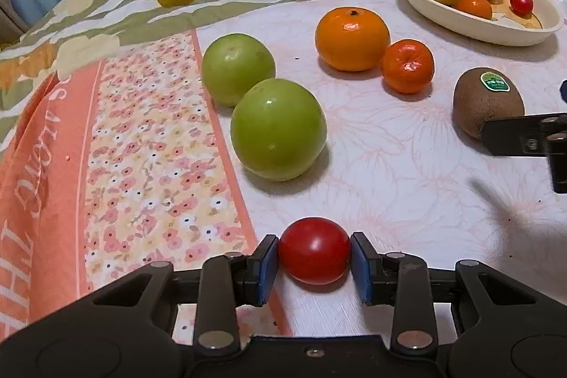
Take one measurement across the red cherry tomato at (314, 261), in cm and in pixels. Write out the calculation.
True size ≈ 3.1 cm
Edge pixels: (314, 217), (314, 286)
Apparent size = 286 - 217 = 69 px
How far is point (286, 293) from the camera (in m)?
0.15
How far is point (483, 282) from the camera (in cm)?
8.9
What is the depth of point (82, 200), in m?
0.19
